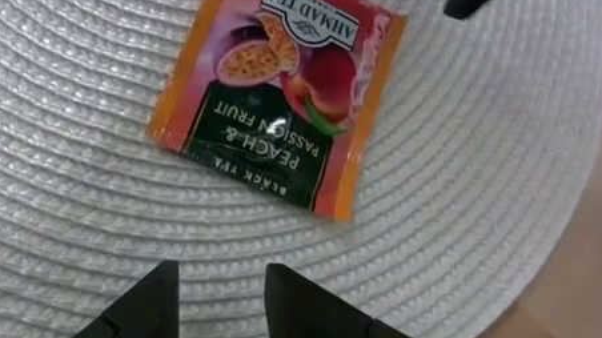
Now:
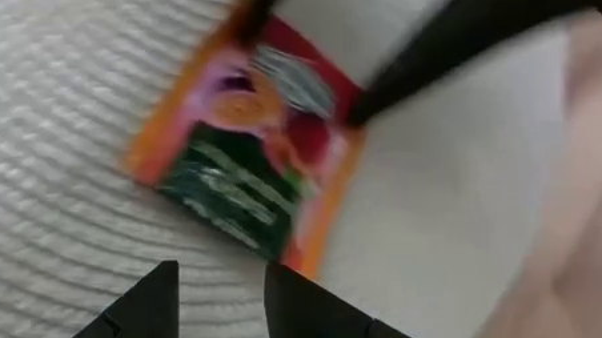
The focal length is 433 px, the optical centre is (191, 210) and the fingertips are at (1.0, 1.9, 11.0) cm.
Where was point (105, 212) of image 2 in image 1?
[140, 183]
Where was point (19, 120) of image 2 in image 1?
[46, 111]
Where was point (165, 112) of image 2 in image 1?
[181, 80]
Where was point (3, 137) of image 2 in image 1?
[34, 130]
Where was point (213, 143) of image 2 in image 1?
[230, 102]
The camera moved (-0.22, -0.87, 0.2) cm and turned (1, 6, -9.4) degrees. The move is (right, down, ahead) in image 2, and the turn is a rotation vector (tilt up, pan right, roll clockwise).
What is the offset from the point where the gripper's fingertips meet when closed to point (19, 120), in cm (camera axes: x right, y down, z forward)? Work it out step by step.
Same point in image 1: (46, 111)
Lens distortion: small
Without the rotation = (46, 111) rotated by (-1, -6, 9.4) degrees = (13, 88)
Disparity in y = 88 − 120 = -32 px
Pixels from centre = 88 − 210 = -122 px
Depth = (focal length × move down − pixels from centre × move ahead) ÷ disparity = (433 × (-0.87) − (-122) × 0.2) ÷ (-32) = (-376.71 − (-24.4)) ÷ (-32) = -352.31 ÷ (-32) = 11.0 cm
Right of the camera = (x − centre x) × depth ÷ focal length = (19 − 191) × 11.0 ÷ 433 = -4.4 cm
Down from the camera = (y − centre y) × depth ÷ focal length = (120 − 210) × 11.0 ÷ 433 = -2.3 cm
Offset = (right, down, depth) − fingertips = (-4.4, -2.3, 11.0) − (1.0, 1.9, 11.0) = (-5.4, -4.2, 0.0) cm
If I closed now, would that point be between the fingertips? no
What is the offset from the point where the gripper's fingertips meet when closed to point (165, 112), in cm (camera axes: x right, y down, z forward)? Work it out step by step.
Same point in image 1: (181, 80)
Lens distortion: small
Without the rotation = (181, 80) rotated by (-1, -6, 9.4) degrees = (157, 84)
Disparity in y = 84 − 112 = -28 px
Pixels from centre = 84 − 210 = -126 px
Depth = (focal length × move down − pixels from centre × move ahead) ÷ disparity = (433 × (-0.87) − (-126) × 0.2) ÷ (-28) = (-376.71 − (-25.2)) ÷ (-28) = -351.51 ÷ (-28) = 12.6 cm
Right of the camera = (x − centre x) × depth ÷ focal length = (165 − 191) × 12.6 ÷ 433 = -0.8 cm
Down from the camera = (y − centre y) × depth ÷ focal length = (112 − 210) × 12.6 ÷ 433 = -2.9 cm
Offset = (right, down, depth) − fingertips = (-0.8, -2.9, 12.6) − (1.0, 1.9, 11.0) = (-1.8, -4.8, 1.6) cm
If I closed now, would that point be between the fingertips? no
